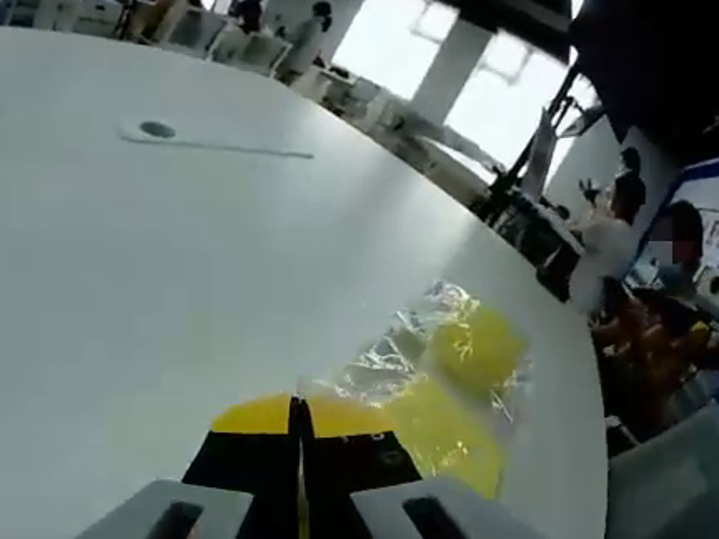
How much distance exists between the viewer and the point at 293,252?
27.5 centimetres

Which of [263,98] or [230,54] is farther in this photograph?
[230,54]

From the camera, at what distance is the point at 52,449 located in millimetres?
78

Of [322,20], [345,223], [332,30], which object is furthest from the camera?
[332,30]

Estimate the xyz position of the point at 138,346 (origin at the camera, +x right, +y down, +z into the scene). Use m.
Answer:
(-0.099, 0.039, 0.136)

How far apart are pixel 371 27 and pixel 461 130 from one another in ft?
7.54

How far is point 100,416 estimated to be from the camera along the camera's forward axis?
10.1 cm

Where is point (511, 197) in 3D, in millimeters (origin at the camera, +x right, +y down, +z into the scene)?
(423, -184, 889)

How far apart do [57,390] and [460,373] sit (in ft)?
0.81

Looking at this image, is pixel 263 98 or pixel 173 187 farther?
pixel 263 98

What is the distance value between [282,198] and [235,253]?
0.12m

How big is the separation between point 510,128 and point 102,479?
5110 millimetres

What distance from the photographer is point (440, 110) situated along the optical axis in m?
4.63

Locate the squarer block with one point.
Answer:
(440, 431)

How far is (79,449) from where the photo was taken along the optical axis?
8.6 centimetres

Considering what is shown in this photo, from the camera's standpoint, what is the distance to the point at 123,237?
17.9 centimetres

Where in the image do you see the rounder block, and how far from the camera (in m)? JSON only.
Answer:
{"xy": [476, 345], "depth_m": 0.246}

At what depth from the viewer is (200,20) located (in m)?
1.73

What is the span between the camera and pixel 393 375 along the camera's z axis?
220mm
